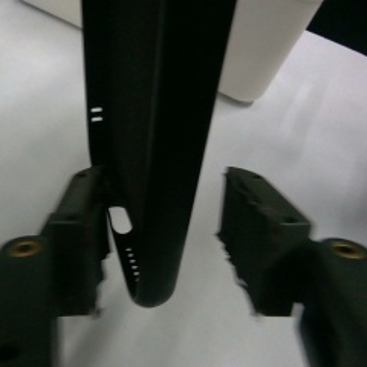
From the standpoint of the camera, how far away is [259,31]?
24.4 cm

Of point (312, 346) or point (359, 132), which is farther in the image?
point (359, 132)

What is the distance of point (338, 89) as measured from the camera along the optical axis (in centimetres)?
35.9

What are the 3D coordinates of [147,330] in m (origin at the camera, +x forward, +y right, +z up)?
(0.153, -0.017, -0.068)

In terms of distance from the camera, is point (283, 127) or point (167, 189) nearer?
point (167, 189)

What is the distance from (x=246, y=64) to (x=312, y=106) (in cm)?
9.4

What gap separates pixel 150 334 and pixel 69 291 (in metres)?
0.092

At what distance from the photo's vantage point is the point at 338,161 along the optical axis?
28.0 centimetres

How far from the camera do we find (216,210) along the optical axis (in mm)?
211

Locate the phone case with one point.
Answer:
[155,153]

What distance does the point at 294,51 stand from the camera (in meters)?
0.388

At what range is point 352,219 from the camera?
0.242 metres

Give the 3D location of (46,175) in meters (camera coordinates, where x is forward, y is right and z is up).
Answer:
(0.190, -0.082, 0.005)

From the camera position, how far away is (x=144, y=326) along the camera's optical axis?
153 mm

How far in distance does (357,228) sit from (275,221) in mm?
187

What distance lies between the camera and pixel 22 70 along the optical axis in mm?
243

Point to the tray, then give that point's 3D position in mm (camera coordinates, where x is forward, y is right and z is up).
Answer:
(260,52), at (254, 56, 96)

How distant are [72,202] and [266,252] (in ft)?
0.153
